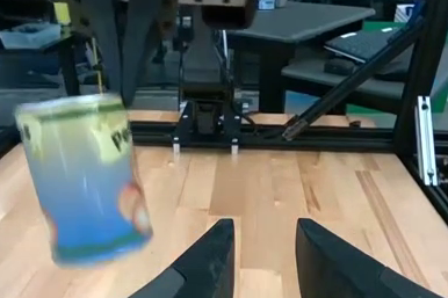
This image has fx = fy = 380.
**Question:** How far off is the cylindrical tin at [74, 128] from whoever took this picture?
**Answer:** approximately 21.1 centimeters

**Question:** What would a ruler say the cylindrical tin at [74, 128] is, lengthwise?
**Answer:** approximately 9.8 centimeters

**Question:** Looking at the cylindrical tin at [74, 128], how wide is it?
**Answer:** approximately 5.9 centimeters

